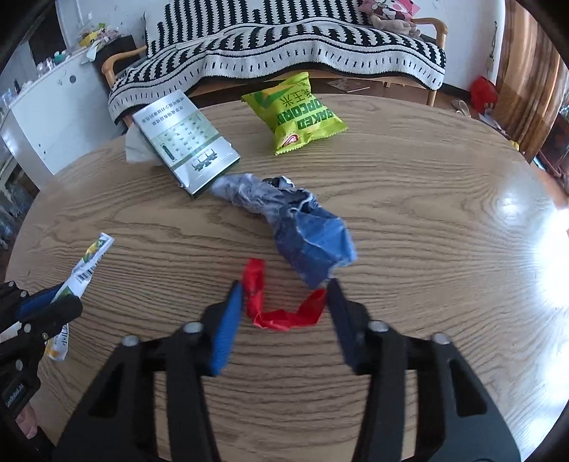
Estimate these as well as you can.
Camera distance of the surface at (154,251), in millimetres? 156 mm from the camera.
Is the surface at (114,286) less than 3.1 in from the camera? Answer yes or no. No
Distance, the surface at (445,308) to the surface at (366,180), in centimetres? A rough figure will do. They're about 12 cm apart.
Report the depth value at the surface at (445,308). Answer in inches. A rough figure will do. The surface at (445,308) sits about 4 in away.
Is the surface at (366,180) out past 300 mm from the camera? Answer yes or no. No
